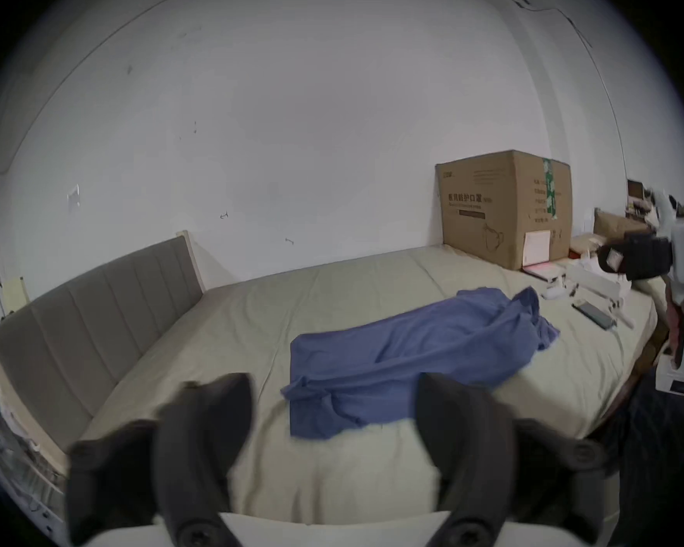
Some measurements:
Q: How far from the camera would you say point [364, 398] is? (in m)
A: 0.343m.
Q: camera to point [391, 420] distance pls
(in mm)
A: 292mm.
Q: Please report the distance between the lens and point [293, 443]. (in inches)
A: 10.7in.
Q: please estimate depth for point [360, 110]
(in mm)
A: 1018mm.
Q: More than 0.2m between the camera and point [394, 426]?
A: Yes.
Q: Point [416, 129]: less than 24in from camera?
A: No.
